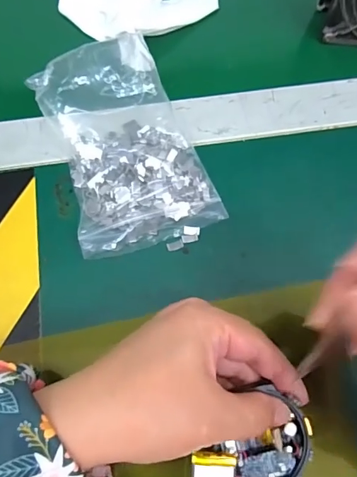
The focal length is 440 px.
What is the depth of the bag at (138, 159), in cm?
29.3
